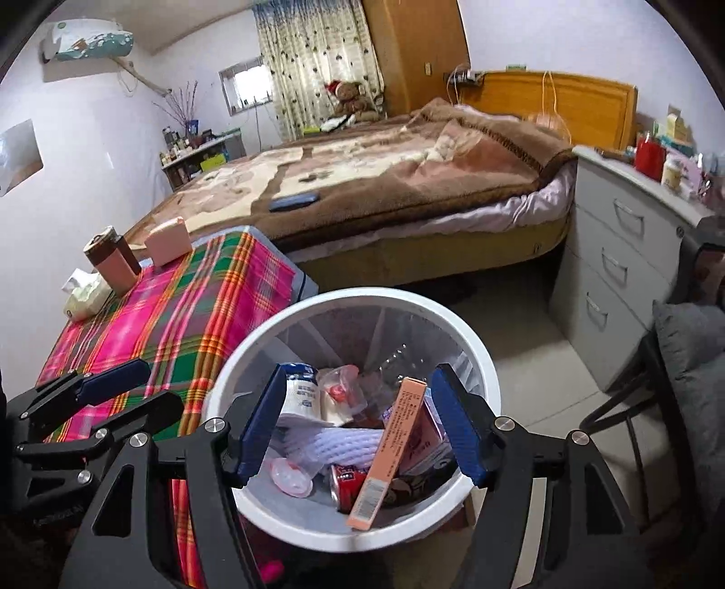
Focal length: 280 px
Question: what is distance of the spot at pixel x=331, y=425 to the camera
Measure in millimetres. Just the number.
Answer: 244

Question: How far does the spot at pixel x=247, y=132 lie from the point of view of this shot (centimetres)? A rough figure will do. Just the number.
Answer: 221

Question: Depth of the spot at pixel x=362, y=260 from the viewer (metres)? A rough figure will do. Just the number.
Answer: 0.65

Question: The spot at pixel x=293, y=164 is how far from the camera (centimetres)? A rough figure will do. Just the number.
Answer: 115

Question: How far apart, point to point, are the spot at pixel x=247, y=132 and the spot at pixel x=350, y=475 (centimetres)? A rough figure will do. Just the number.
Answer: 287

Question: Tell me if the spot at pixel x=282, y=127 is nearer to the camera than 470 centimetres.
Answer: yes

